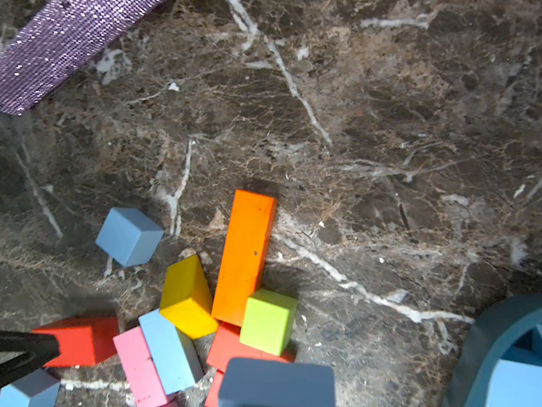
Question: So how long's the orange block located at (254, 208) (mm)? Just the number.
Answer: 88

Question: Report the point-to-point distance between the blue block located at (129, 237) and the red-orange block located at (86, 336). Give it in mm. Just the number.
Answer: 81

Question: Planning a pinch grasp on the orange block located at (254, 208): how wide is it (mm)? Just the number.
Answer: 30

